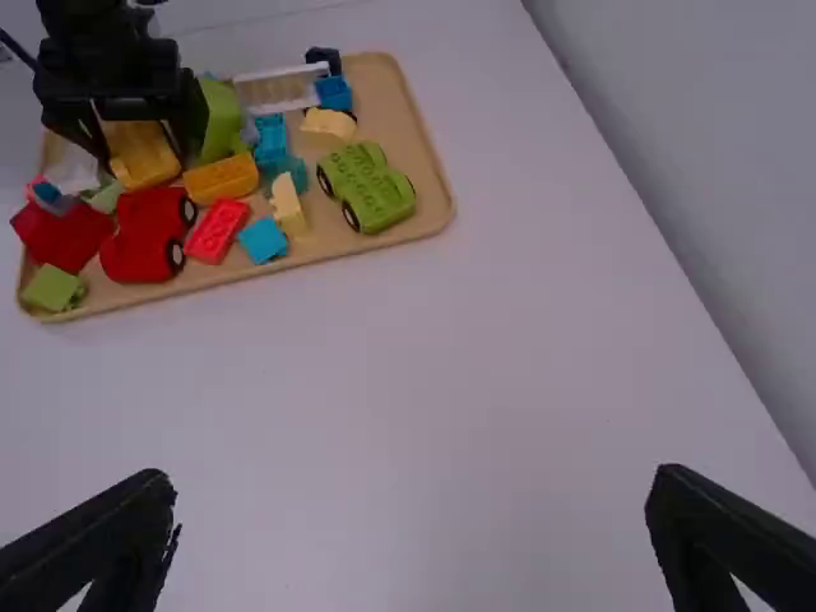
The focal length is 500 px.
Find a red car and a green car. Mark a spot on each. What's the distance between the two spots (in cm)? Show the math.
Red car: at (142, 244), depth ~ 41.3 cm
Green car: at (371, 191), depth ~ 43.4 cm
Difference across the image ~ 19.5 cm
Depth difference = 43.4 - 41.3 = 2.1 cm
Total distance = sqrt(difference across the image**2 + depth difference**2) = sqrt(19.5**2 + 2.1**2) = 19.6 cm
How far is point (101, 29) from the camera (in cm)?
36.4
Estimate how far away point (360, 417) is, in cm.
36.0
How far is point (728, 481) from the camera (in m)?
0.328
